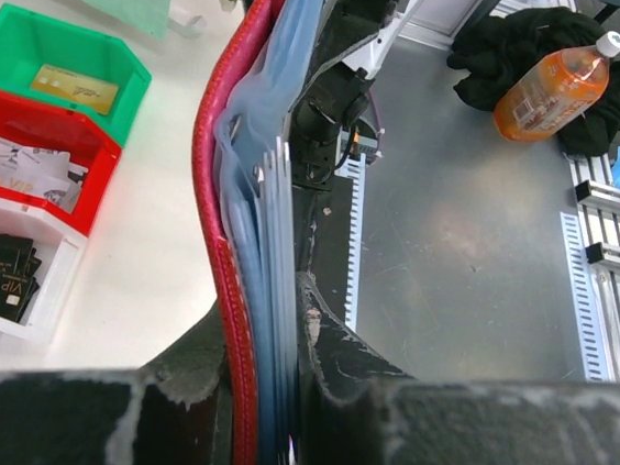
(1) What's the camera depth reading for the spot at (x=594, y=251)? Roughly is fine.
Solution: around 0.76m
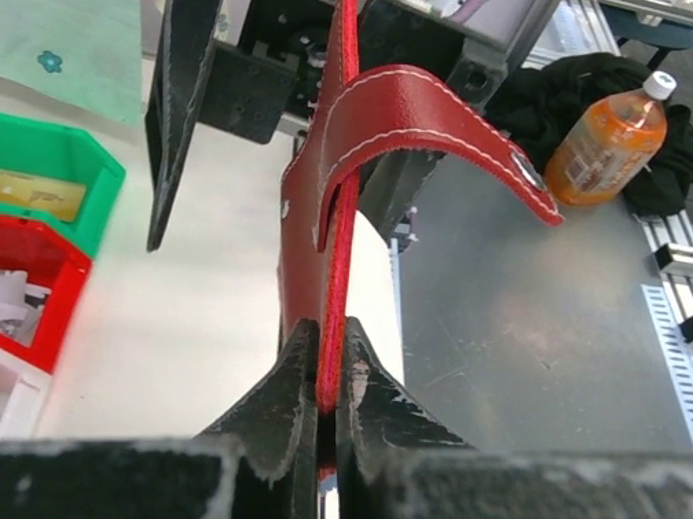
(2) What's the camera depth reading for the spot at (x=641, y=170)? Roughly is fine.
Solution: around 0.85m
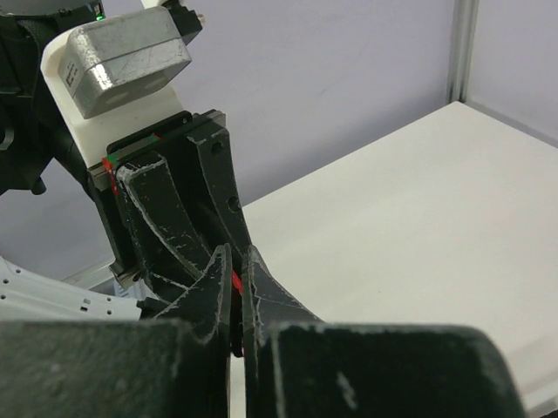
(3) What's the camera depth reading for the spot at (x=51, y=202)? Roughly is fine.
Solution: around 0.64m
